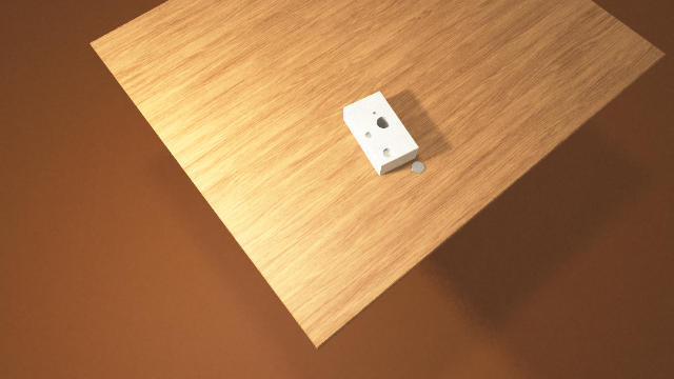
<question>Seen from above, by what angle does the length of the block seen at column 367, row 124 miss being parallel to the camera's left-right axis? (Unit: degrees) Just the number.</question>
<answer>62</answer>
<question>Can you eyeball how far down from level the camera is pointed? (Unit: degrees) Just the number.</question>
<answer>67</answer>
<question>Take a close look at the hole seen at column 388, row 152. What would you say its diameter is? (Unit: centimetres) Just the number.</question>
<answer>1.9</answer>
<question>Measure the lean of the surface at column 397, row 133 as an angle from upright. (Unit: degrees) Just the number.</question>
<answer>90</answer>
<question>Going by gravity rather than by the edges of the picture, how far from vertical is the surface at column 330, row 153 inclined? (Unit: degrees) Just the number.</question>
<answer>90</answer>
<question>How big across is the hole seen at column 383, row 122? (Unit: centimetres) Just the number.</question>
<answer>2.6</answer>
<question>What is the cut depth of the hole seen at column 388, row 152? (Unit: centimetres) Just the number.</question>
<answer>0.8</answer>
